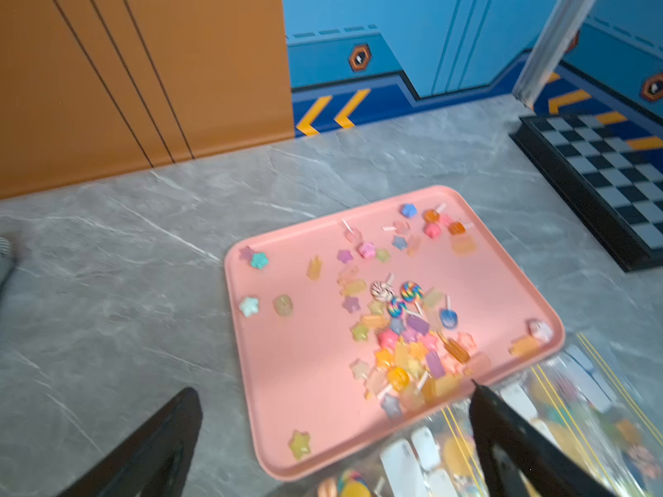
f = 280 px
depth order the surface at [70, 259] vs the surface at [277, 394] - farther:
surface at [70, 259]
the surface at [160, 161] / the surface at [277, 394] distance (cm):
45.2
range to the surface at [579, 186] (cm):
44.6
